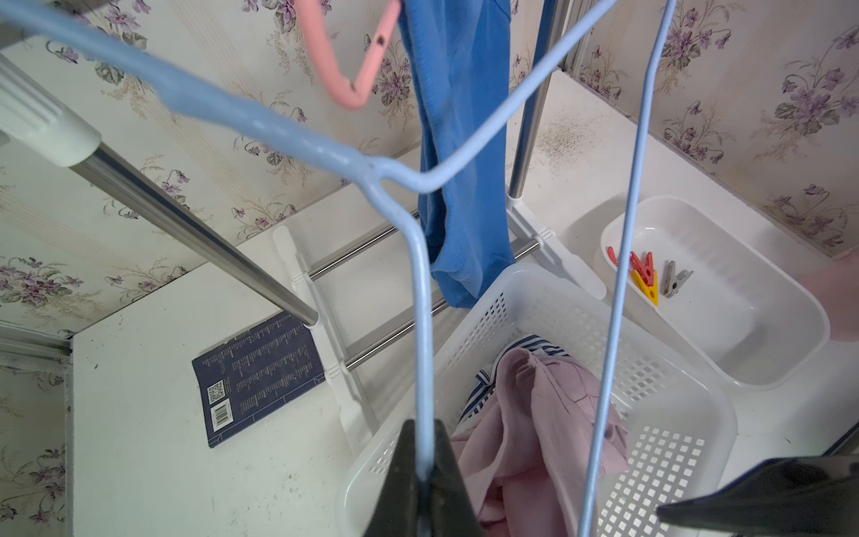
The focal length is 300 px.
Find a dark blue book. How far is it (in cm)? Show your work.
Pixel: (264, 368)
Edge pixels: (230, 339), (272, 411)
Apparent size = √((272 - 230)² + (411 - 339)²) = 83 px
Real size ≈ 13.3 cm
Distance from the camera = focal length × real size / apparent size = 300 × 13.3 / 83 = 48.1 cm
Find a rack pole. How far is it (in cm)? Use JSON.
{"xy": [105, 168], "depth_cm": 18.1}
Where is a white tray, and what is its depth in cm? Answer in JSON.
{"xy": [741, 319], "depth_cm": 42.1}
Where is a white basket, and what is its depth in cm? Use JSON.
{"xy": [675, 409], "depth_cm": 33.2}
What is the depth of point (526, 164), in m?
0.42
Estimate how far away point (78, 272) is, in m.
0.50
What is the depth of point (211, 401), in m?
0.45
